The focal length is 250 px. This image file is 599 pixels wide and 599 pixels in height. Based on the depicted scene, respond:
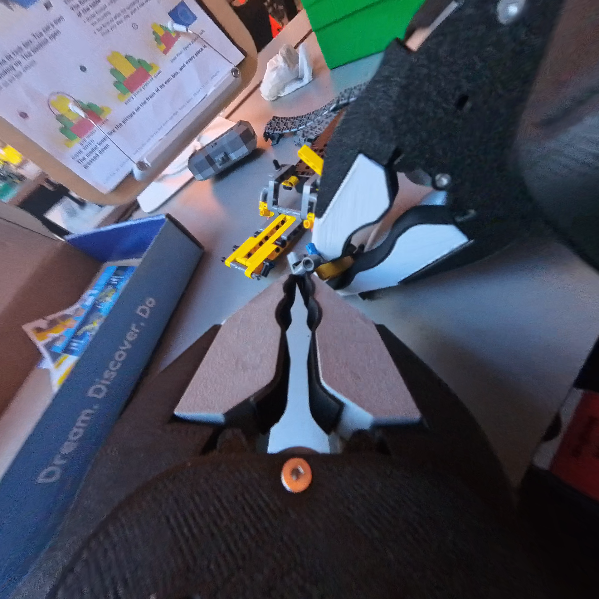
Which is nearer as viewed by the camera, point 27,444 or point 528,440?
point 528,440

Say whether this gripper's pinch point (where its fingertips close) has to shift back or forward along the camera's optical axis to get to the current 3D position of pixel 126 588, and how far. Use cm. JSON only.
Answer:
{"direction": "back", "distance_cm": 11.5}

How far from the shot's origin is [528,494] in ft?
0.509

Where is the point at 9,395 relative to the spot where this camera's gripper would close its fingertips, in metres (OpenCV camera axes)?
(-0.357, 0.134, 0.157)

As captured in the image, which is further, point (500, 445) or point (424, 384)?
point (500, 445)

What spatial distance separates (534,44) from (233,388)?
126 mm

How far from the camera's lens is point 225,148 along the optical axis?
34.2cm

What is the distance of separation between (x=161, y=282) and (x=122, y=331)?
0.186 feet

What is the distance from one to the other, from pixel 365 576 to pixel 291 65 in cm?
57.2

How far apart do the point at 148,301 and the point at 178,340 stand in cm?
4.7

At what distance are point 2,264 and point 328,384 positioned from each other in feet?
1.526

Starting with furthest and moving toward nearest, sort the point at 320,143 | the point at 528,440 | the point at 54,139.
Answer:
the point at 54,139, the point at 320,143, the point at 528,440

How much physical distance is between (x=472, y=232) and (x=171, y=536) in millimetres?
140

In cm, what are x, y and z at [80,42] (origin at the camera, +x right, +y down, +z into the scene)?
(-25.5, -30.0, 29.3)

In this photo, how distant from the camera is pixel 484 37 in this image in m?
0.071

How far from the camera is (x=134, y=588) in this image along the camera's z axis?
0.123ft

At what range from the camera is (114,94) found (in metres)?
0.311

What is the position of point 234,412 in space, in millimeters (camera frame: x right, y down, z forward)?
(-17, 29, 65)

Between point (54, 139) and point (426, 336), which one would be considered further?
point (54, 139)

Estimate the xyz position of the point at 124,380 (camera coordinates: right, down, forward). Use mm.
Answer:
(-154, 72, 221)

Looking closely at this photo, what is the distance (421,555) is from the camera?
0.133 feet

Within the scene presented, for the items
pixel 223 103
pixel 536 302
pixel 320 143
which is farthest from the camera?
pixel 223 103

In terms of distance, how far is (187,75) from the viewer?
0.340 meters

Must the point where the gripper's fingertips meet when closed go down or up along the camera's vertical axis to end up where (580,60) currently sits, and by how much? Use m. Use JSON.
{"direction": "up", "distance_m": 0.020}

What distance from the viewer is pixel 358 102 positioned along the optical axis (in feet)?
0.312

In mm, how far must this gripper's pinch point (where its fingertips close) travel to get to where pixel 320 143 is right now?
183

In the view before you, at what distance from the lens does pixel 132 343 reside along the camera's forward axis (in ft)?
0.743
